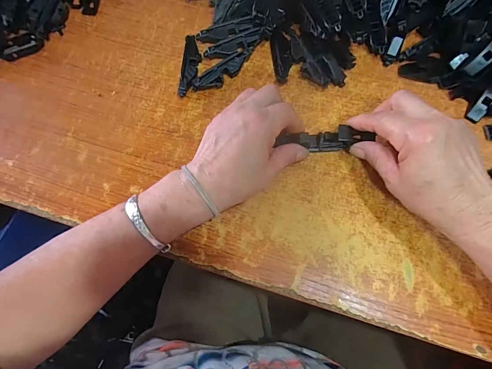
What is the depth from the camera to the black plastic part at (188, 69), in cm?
36.4
